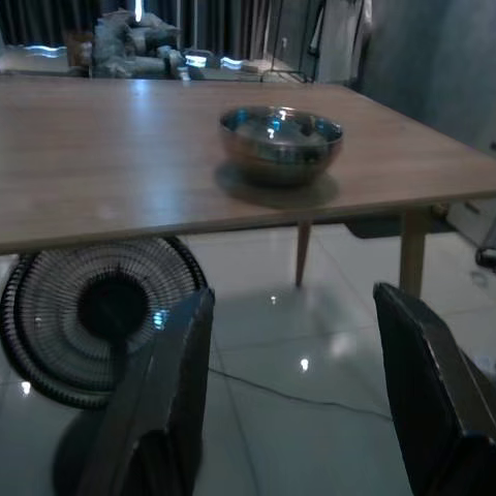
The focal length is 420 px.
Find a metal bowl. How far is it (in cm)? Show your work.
Location: (279, 145)
Edge pixels: (224, 146), (340, 146)
Apparent size = 340 - 224 = 116 px
Actual size ≈ 14.4 cm
Depth = focal length · actual size / apparent size = 420 · 14.4 / 116 = 52.1 cm
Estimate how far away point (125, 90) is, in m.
0.883
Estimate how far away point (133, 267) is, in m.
0.740
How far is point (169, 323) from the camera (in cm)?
9.3
